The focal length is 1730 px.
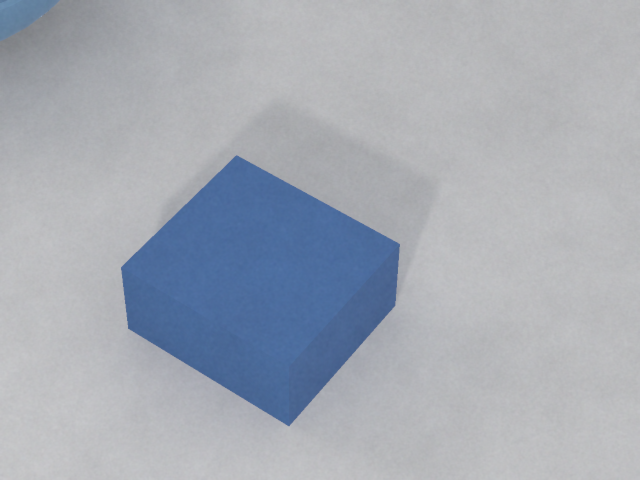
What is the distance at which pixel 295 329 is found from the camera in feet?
1.610

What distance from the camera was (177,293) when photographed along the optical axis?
49.9 cm

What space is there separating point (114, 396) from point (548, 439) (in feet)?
0.419

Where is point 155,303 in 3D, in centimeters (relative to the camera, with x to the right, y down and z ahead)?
(-4.8, 1.9, 50.6)

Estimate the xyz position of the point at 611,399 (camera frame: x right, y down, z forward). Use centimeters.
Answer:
(8.6, 4.7, 51.3)

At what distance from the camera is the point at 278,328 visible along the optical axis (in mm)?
491

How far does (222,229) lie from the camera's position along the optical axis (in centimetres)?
51.5

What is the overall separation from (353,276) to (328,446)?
50mm

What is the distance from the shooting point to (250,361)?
49.4 centimetres

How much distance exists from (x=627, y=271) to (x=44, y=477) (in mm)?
191

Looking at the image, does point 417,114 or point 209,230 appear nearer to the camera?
point 209,230

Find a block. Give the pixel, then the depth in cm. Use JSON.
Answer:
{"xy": [261, 288], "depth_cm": 50.0}

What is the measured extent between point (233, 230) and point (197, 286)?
2.4cm

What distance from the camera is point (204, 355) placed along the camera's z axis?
0.508m

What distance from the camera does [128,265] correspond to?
505 millimetres

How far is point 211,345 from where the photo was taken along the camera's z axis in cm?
50.2

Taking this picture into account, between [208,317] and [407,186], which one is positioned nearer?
[208,317]

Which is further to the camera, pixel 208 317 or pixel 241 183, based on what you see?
pixel 241 183
